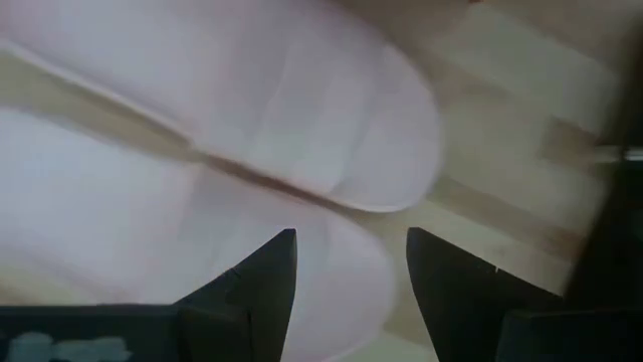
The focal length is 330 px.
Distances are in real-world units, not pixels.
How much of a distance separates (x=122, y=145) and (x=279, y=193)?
9.9cm

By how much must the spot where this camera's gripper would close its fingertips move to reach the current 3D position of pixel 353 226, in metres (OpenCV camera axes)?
(0.008, 0.009, 0.092)

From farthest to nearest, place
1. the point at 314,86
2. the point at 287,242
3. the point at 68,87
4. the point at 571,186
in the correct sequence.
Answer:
1. the point at 571,186
2. the point at 68,87
3. the point at 314,86
4. the point at 287,242

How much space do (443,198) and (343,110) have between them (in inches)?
3.80

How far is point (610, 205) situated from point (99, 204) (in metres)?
0.33

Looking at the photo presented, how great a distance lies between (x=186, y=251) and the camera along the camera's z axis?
20.4 cm

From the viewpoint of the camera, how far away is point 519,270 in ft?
0.73

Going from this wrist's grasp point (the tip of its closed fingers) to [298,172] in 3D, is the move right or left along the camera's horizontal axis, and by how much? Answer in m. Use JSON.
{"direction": "left", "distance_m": 0.023}

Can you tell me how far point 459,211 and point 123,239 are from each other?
215 mm

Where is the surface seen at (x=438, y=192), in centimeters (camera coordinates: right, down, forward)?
(7.6, 0.7, 21.4)

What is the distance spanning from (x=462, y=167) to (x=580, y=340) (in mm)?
183

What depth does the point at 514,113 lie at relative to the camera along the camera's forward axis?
0.705ft

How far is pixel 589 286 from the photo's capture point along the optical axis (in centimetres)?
21.7

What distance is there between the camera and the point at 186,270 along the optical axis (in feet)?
0.67

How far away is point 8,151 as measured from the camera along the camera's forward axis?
190 millimetres

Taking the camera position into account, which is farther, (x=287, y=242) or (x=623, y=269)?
(x=623, y=269)

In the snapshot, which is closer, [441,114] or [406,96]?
[406,96]

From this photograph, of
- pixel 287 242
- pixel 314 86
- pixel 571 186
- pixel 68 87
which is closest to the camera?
pixel 287 242

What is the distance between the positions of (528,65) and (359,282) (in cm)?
17.9

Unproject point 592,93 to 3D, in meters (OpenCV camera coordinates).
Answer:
(0.182, -0.060, 0.218)

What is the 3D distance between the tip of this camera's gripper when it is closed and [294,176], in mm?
68

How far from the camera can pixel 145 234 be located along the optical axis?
0.657 ft

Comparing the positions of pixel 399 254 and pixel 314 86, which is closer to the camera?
pixel 314 86

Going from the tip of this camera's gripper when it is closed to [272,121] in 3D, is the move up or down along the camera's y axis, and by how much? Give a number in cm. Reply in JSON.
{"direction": "up", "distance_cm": 4.9}

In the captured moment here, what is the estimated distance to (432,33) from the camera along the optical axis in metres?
0.21

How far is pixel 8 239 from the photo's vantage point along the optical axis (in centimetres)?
19.3

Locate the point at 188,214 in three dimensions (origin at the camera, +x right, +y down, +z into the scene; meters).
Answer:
(-0.084, 0.020, 0.202)
